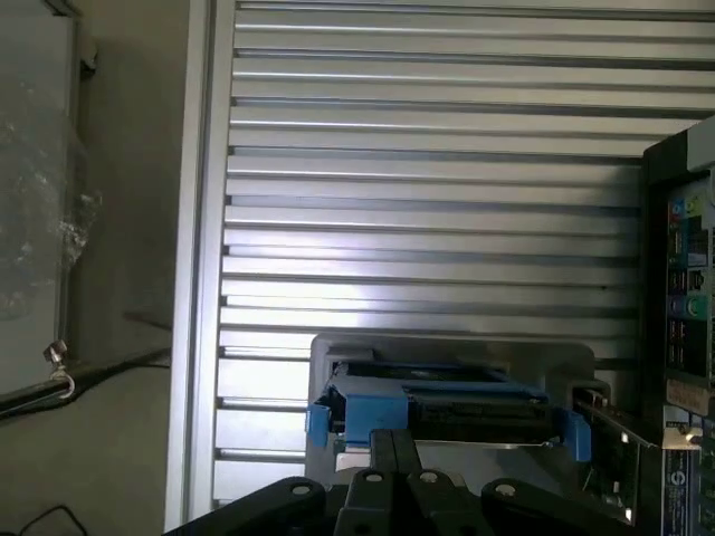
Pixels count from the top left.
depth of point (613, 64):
34.3 centimeters
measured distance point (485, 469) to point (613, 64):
33.0 centimeters
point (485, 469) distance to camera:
32.5 centimeters
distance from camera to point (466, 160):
34.3 centimeters
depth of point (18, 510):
115.4 centimeters
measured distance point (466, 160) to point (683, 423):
24.2 centimeters
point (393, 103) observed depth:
34.8 centimeters
